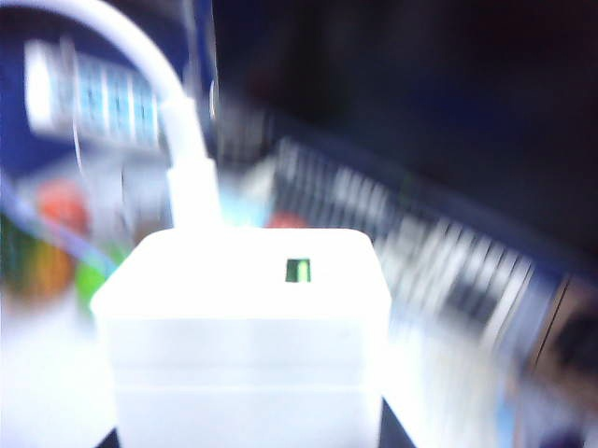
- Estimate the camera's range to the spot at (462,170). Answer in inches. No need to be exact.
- 18 in.
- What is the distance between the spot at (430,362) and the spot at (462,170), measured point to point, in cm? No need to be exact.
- 25 cm.
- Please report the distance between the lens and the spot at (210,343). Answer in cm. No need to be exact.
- 7 cm.
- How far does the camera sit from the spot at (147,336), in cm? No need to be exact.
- 7 cm.
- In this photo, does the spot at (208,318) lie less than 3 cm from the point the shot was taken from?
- No.
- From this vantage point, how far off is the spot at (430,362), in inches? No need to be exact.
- 21 in.
